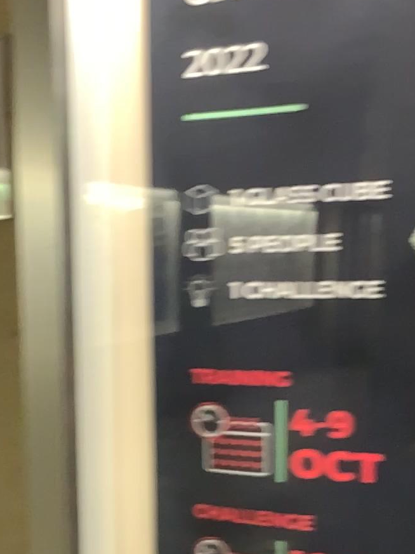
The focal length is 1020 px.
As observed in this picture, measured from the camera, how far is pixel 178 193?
111cm

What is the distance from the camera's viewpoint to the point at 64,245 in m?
1.03

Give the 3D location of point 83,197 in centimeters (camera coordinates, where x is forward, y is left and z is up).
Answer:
(105, 13, 8)

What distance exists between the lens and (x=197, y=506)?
1.11m

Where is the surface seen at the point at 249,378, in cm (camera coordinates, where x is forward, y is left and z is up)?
(108, -4, -11)

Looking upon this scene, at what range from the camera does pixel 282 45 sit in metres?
1.06

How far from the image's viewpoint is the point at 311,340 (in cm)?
106

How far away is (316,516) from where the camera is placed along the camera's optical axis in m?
1.06

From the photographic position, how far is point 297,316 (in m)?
1.06

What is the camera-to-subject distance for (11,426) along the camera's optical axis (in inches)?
47.3

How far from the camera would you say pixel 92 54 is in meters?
1.11
